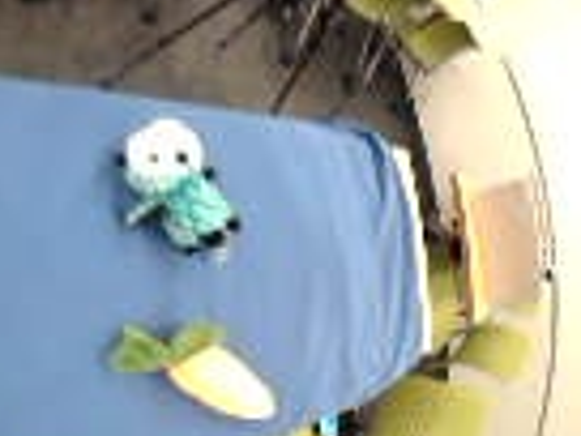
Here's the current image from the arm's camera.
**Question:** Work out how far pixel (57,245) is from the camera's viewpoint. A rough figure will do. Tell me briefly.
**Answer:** Around 25cm.

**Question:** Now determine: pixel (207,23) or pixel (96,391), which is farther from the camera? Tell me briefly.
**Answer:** My answer is pixel (207,23).

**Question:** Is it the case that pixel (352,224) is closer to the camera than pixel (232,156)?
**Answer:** No.

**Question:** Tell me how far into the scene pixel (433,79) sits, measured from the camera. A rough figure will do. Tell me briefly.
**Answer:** I'd say 246cm.

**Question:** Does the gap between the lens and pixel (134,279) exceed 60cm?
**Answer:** No.

